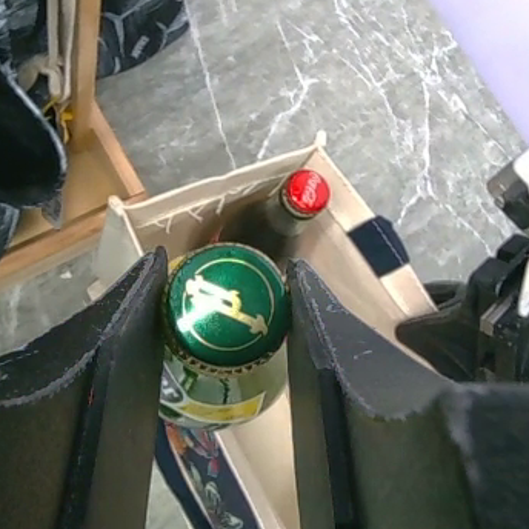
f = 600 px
1. Is the red cap at (x=306, y=191) more than 0.6 inches in width? Return a boolean.
True
2. How much is the distance from the green cap at (x=228, y=322) to the red cap at (x=306, y=191)? Use inches. Round it.
10 inches.
3. What's nearer the camera in this picture, the red cap at (x=306, y=191) or the green cap at (x=228, y=322)?
The green cap.
